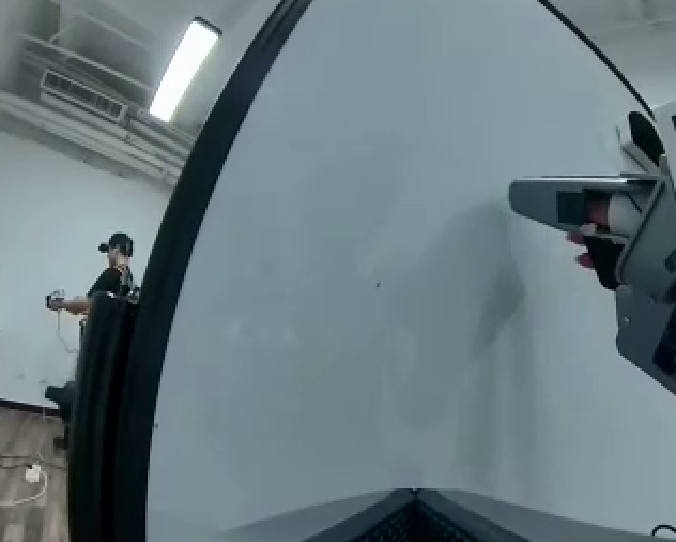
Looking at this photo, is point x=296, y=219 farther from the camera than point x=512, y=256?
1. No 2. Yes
1. No
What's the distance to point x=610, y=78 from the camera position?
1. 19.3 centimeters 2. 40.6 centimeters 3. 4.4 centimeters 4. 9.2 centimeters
2. 40.6 centimeters
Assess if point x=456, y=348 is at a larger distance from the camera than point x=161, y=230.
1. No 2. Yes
2. Yes
